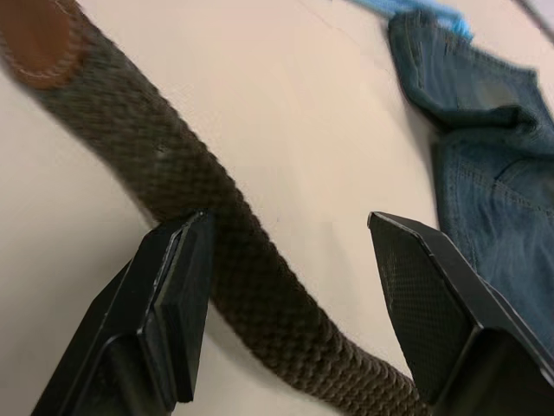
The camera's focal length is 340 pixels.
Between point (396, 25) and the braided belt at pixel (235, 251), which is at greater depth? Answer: Point (396, 25).
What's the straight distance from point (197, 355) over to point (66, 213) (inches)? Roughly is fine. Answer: 2in.
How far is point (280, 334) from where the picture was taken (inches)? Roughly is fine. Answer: 4in.
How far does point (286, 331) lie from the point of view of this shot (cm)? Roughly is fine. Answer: 10cm.
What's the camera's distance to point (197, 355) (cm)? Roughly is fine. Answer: 7cm.
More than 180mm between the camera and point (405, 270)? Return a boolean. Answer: False
